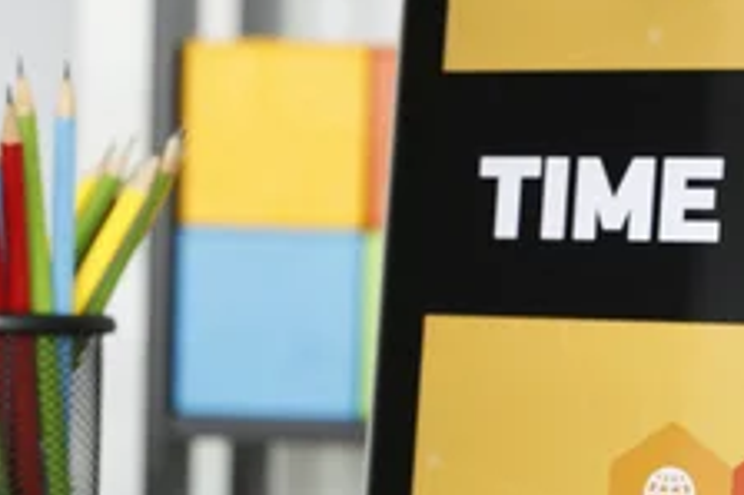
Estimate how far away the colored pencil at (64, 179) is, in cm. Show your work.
Edges: (62, 73), (62, 313)
Real span across the line of sight ≈ 11.1 cm
Span in pixels = 313 - 73 = 240 px
Focal length ≈ 2350 px
Distance from the camera = focal length × real span / span in pixels = 2350 × 11.1 / 240 = 108.7 cm
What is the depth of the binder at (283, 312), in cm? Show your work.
Edges: (173, 321), (369, 321)
Real span across the line of sight ≈ 18.7 cm
Span in pixels = 369 - 173 = 196 px
Distance from the camera = focal length × real span / span in pixels = 2350 × 18.7 / 196 = 224.2 cm
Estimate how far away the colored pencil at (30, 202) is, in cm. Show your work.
Edges: (17, 66), (44, 313)
Real span across the line of sight ≈ 11.4 cm
Span in pixels = √((44 - 17)² + (313 - 66)²) = 248 px
Distance from the camera = focal length × real span / span in pixels = 2350 × 11.4 / 248 = 108.0 cm
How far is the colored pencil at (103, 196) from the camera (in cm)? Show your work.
Edges: (133, 143), (77, 266)
Real span across the line of sight ≈ 6.5 cm
Span in pixels = √((133 - 77)² + (266 - 143)²) = 135 px
Distance from the camera = focal length × real span / span in pixels = 2350 × 6.5 / 135 = 113.1 cm
